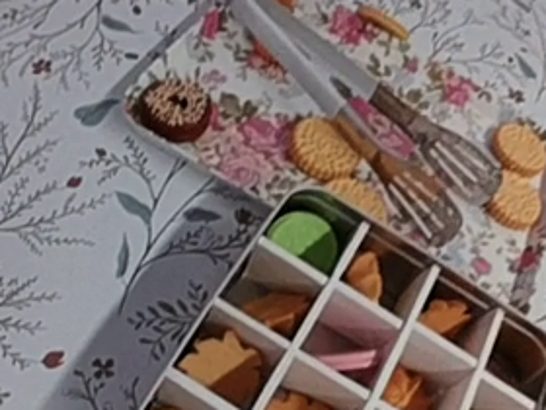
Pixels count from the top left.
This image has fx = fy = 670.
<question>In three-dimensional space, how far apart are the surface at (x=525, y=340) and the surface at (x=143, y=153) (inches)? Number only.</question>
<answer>10.1</answer>
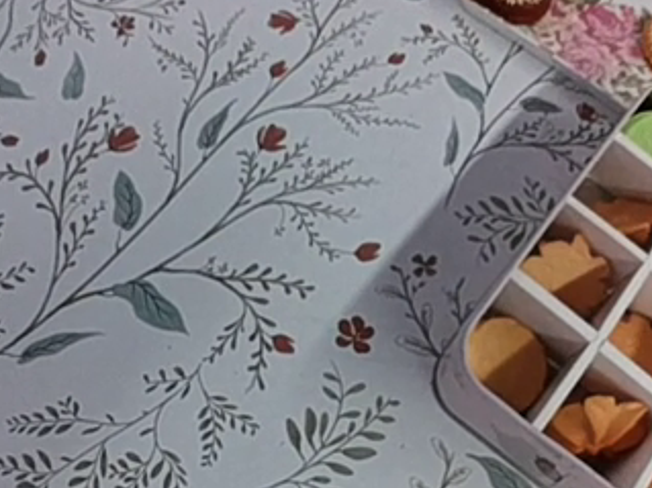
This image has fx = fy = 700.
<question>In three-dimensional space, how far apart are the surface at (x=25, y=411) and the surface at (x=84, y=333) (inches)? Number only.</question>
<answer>1.7</answer>
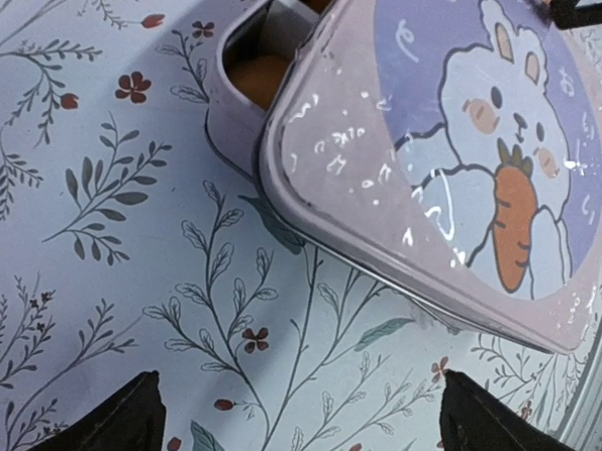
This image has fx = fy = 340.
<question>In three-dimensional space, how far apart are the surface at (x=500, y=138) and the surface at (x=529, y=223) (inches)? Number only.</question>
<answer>1.4</answer>
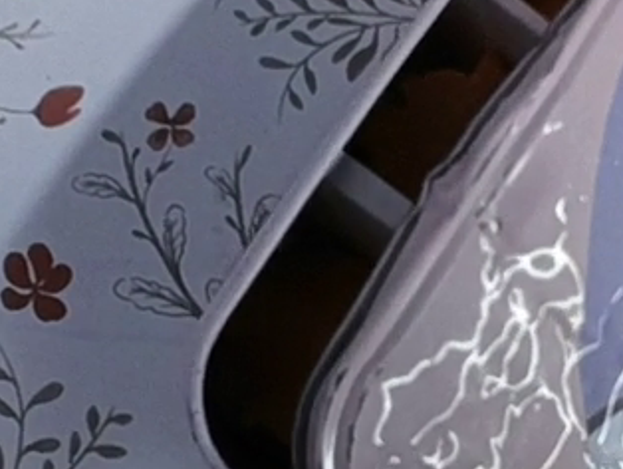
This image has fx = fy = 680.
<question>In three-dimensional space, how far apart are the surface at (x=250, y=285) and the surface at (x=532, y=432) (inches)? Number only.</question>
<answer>1.7</answer>
